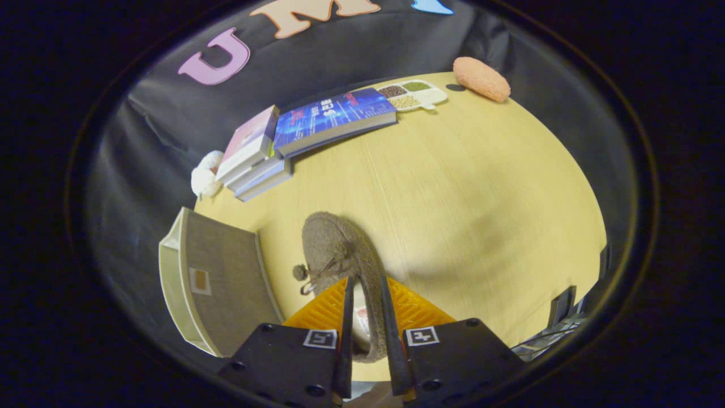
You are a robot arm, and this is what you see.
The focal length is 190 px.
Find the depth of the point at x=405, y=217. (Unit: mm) roughly 255 millimetres
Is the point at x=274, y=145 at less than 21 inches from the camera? yes
